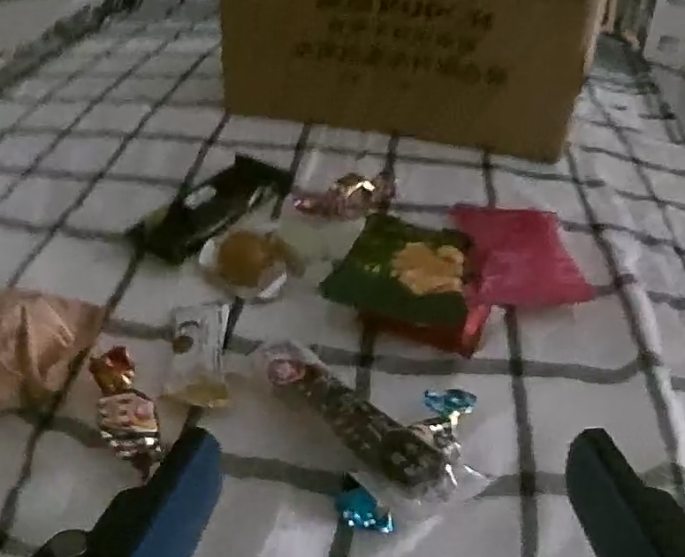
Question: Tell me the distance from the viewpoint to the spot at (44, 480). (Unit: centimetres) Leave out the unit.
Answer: 16.3

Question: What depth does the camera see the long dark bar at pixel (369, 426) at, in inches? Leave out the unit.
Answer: 6.2

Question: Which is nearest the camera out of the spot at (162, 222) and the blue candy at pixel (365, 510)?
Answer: blue candy at pixel (365, 510)

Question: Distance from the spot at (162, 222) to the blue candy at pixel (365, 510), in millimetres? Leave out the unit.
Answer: 169

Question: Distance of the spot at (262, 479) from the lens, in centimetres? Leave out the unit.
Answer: 17.1

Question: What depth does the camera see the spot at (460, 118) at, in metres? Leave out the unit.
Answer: 0.324

